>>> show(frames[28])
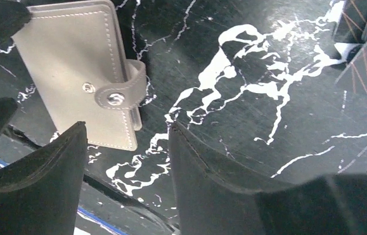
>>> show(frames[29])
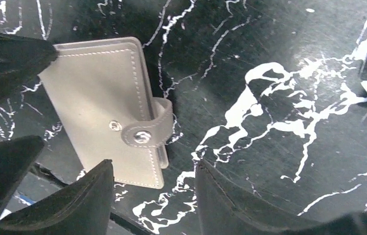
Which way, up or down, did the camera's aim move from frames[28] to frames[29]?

Up.

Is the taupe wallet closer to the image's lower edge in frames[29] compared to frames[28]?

Yes.

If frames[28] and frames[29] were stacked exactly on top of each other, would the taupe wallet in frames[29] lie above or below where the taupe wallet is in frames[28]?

Below.

